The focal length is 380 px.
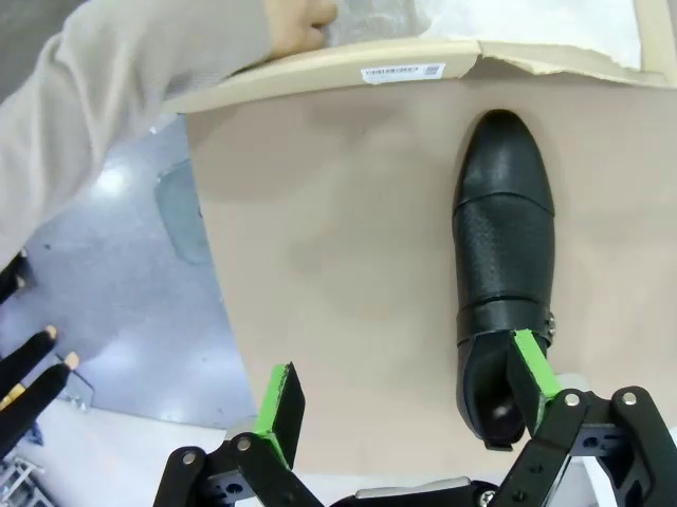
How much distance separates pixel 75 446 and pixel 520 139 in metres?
3.281

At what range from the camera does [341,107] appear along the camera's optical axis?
30.1 centimetres

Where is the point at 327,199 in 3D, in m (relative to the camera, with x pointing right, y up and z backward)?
(-0.011, 0.052, -0.330)

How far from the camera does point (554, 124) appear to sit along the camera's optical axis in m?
0.276

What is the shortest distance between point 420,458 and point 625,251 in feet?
1.087

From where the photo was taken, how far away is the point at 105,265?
150.3 cm

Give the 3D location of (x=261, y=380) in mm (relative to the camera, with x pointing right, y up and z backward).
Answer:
(-88, -137, -412)

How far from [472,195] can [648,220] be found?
20.3 centimetres

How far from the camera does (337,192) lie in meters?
0.327

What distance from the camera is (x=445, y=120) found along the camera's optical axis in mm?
292

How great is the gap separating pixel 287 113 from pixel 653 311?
1.392 ft

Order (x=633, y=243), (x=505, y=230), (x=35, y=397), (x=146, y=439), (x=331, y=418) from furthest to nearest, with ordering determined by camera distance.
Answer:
(x=146, y=439) → (x=35, y=397) → (x=331, y=418) → (x=633, y=243) → (x=505, y=230)

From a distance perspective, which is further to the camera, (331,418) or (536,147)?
(331,418)

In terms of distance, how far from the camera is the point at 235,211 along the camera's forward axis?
34.7cm

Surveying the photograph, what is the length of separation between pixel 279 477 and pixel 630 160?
0.369 m

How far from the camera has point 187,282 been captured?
4.762ft

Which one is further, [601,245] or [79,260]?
[79,260]

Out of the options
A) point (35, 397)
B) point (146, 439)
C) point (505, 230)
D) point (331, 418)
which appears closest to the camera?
point (505, 230)

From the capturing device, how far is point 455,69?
21.2 cm

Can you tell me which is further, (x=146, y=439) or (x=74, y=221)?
(x=146, y=439)

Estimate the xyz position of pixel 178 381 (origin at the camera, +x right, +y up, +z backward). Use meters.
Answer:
(-0.778, -0.589, -1.670)

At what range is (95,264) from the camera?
4.958 ft

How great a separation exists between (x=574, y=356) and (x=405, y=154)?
0.902 ft
